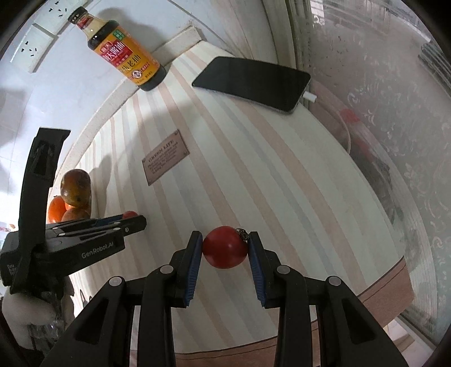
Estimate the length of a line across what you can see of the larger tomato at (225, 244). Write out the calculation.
Real size ~ 3.0 cm
Opposite edges: (225, 225), (225, 269)
Size in the image = 269 - 225 = 44 px
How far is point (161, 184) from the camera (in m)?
0.214
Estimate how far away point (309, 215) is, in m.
0.145
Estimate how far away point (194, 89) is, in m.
0.234
